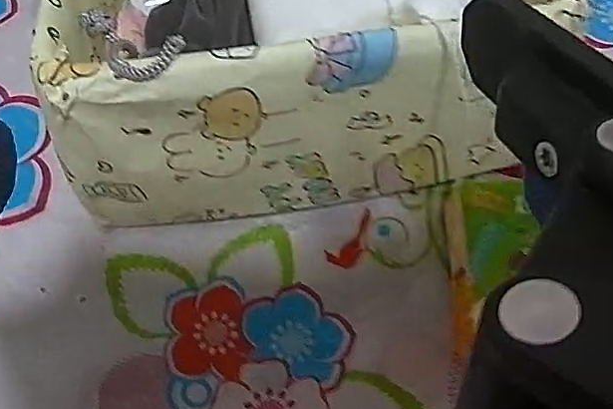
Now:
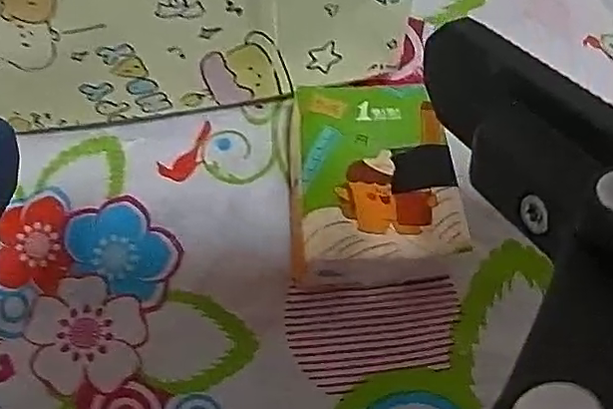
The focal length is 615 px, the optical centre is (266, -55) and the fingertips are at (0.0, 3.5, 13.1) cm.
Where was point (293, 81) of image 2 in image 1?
[450, 172]
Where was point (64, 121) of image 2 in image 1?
[234, 213]
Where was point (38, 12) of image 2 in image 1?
[240, 131]
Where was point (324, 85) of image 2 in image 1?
[474, 174]
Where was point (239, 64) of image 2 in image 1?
[408, 161]
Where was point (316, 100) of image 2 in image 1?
[477, 194]
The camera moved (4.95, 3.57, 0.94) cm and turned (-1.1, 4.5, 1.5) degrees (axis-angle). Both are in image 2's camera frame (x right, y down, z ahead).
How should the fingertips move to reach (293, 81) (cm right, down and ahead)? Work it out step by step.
Match in image 1: (450, 172)
Lens distortion: too large to triangulate
Depth by eye ≈ 23.5 cm
Right of the camera = (x − centre x) × depth / focal length = (293 − 266) × 23.5 / 615 = 1.0 cm
Down from the camera = (y − centre y) × depth / focal length = (81 − (-55)) × 23.5 / 615 = 5.2 cm
Offset = (right, down, depth) − fingertips = (1.0, 5.2, 23.5) − (0.0, 3.5, 13.1) = (1.0, 1.7, 10.4) cm
Is that point where the fingertips would close? no
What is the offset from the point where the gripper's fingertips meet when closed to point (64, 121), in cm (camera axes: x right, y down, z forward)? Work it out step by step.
Match in image 1: (234, 213)
Lens distortion: too large to triangulate
Depth by eye ≈ 21.9 cm
Right of the camera ≈ -7.7 cm
Down from the camera ≈ 6.7 cm
Offset = (right, down, depth) − fingertips = (-7.7, 6.7, 21.9) − (0.0, 3.5, 13.1) = (-7.7, 3.2, 8.8) cm
Is that point where the fingertips would close? no
